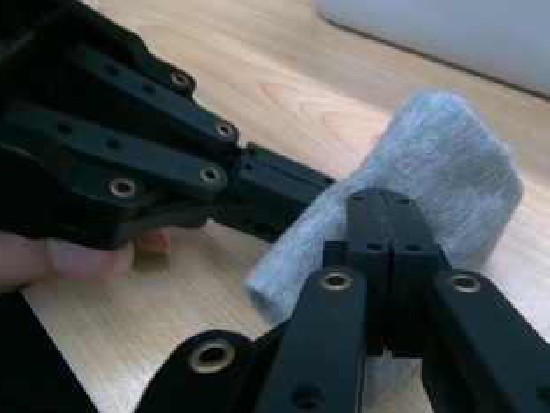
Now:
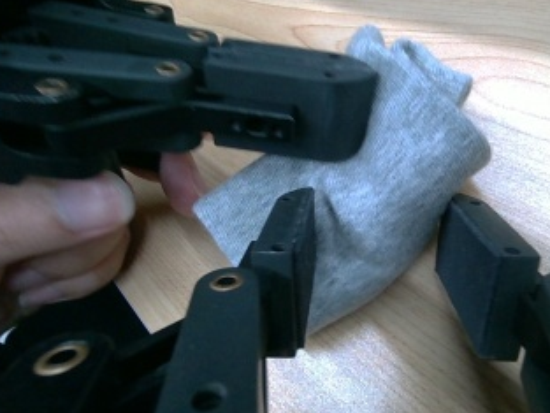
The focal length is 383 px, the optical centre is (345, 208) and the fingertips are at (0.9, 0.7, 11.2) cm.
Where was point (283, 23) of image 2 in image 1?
[253, 77]
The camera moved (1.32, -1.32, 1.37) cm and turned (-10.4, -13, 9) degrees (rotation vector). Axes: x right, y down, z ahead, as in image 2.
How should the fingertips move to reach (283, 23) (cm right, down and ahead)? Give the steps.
Same point in image 1: (253, 77)
Lens distortion: small
With the camera's turn undone = (253, 77) rotated by (10.4, 13, -9) degrees = (312, 10)
Shift in x = 312 - 283 = 29 px
Pixels from centre = 312 - 345 = -33 px
Depth = (focal length * move right - pixels from centre * move ahead) / shift = (383 * 1.32 - (-33) * 1.37) / 29 = (505.56 - (-45.21)) / 29 = 550.77 / 29 = 19.0 cm
Right of the camera = (x - centre x) * depth / focal length = (283 - 345) * 19.0 / 383 = -3.1 cm
Down from the camera = (y - centre y) * depth / focal length = (23 - 208) * 19.0 / 383 = -9.2 cm
From the fingertips = (right, down, depth) - fingertips = (-3.1, -9.2, 19.0) - (0.9, 0.7, 11.2) = (-4.0, -9.9, 7.8) cm
Would closing now pinch that exact spot? no
